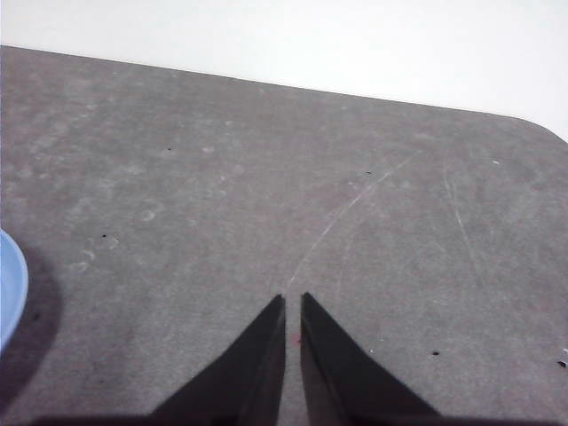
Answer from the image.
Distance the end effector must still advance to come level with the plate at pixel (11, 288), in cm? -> About 9.8 centimeters.
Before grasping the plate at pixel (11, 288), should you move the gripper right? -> No
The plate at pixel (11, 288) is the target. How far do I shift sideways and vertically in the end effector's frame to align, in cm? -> 16.4 centimeters left, 5.4 centimeters down.
